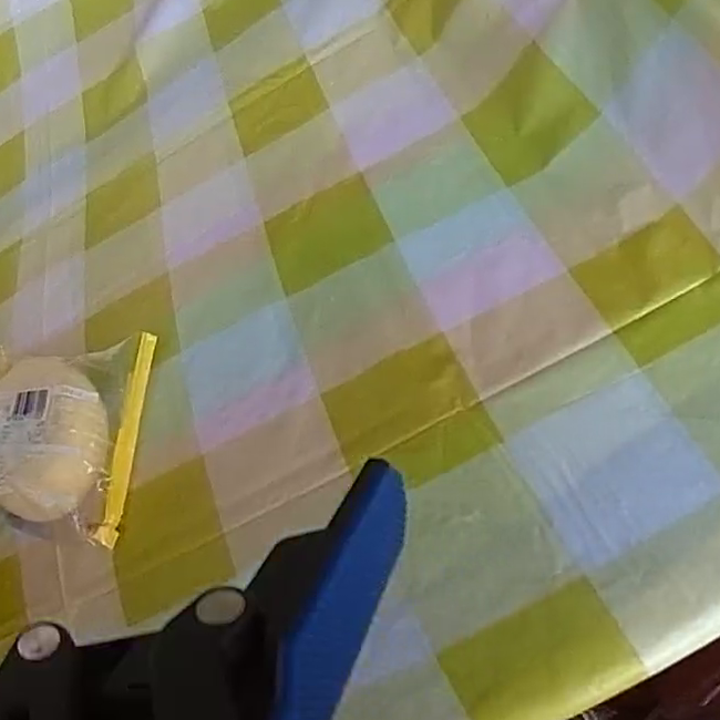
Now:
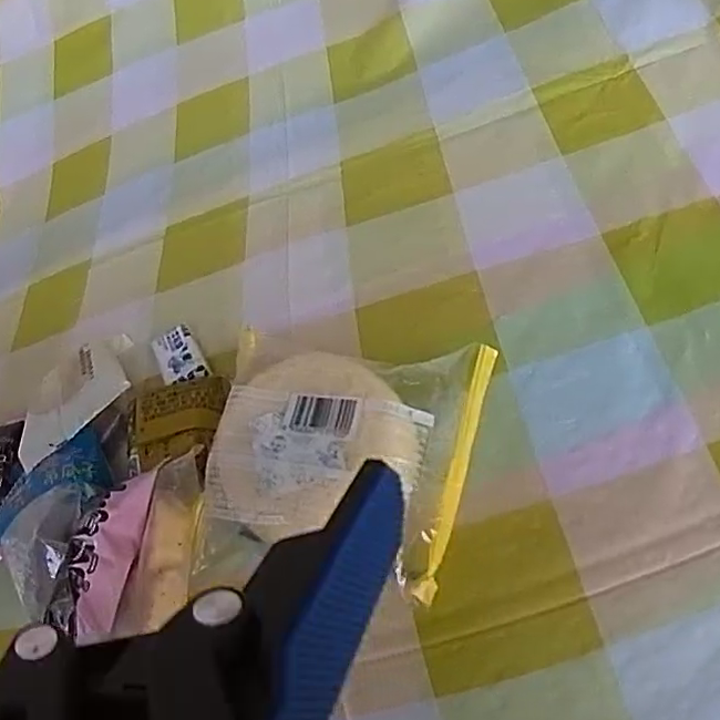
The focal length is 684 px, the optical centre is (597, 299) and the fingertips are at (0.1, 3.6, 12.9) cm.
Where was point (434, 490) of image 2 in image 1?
[105, 454]
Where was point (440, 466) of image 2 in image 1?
[108, 434]
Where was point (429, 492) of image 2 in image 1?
[101, 456]
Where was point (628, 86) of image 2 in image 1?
[303, 83]
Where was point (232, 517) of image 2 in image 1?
out of view
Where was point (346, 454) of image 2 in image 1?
[43, 431]
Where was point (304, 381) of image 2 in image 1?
[22, 380]
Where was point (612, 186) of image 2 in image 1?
[278, 177]
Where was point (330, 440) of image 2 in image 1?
[35, 422]
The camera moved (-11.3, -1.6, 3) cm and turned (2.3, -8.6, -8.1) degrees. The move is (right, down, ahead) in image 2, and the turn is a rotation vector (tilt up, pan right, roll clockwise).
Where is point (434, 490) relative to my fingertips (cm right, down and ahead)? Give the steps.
Match in image 1: (105, 454)
Lens distortion: too large to triangulate
Depth ≈ 20.5 cm
Right of the camera ≈ -5.1 cm
Down from the camera ≈ 6.0 cm
From the fingertips = (right, down, depth) - fingertips = (-5.1, 6.0, 20.5) - (0.1, 3.6, 12.9) = (-5.2, 2.4, 7.6) cm
Would the fingertips close on that exact spot? no
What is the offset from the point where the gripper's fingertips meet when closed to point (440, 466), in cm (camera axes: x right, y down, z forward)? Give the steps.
Match in image 1: (108, 434)
Lens distortion: too large to triangulate
Depth ≈ 20.8 cm
Right of the camera ≈ -5.0 cm
Down from the camera ≈ 5.3 cm
From the fingertips = (right, down, depth) - fingertips = (-5.0, 5.3, 20.8) - (0.1, 3.6, 12.9) = (-5.1, 1.7, 7.9) cm
Would the fingertips close on that exact spot? no
